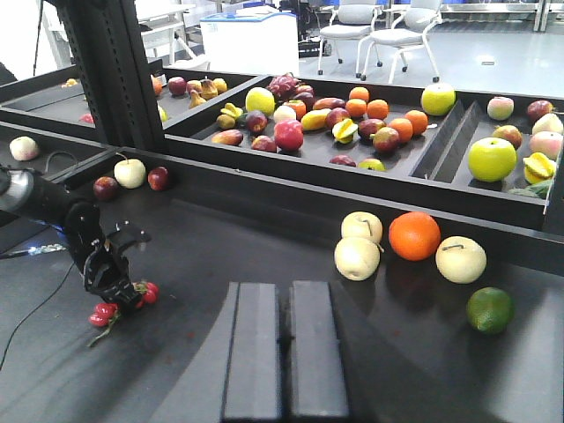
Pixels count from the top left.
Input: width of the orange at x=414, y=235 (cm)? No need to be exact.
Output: Somewhere near 9 centimetres.
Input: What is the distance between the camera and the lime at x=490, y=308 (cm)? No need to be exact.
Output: The depth is 66 centimetres.
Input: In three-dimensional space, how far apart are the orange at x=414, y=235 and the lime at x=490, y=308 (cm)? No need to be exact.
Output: Just about 19 centimetres.
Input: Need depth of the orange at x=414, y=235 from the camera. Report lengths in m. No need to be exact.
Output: About 0.80 metres.
